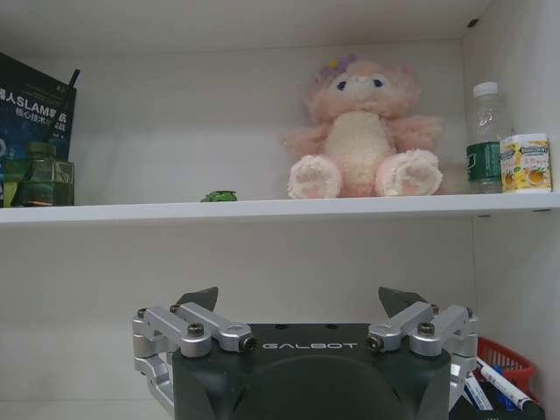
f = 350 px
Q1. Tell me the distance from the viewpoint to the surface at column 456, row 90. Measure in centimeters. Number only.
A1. 65.0

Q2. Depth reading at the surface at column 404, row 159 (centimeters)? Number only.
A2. 42.8

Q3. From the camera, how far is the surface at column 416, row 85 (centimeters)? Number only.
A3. 58.2

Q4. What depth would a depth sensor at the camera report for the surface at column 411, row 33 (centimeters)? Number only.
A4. 63.3

